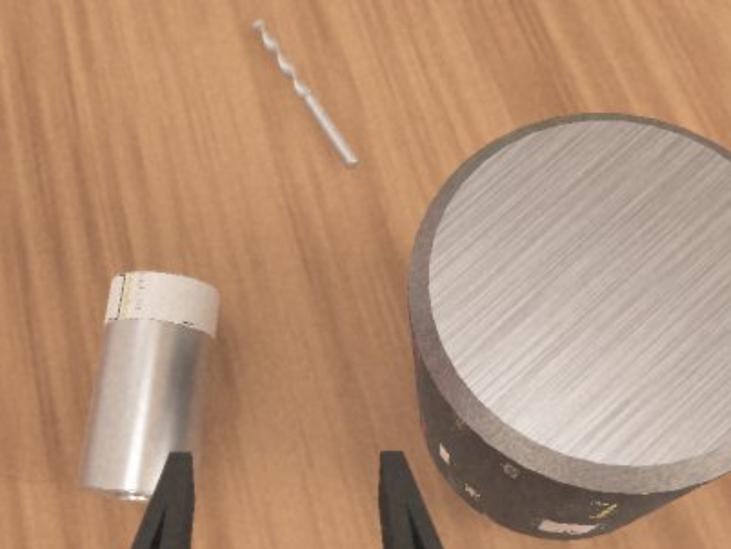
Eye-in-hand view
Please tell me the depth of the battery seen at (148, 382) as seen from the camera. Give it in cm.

25.6 centimeters.

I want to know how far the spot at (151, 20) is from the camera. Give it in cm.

33.5 centimeters.

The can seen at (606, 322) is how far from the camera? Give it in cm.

17.3 centimeters.

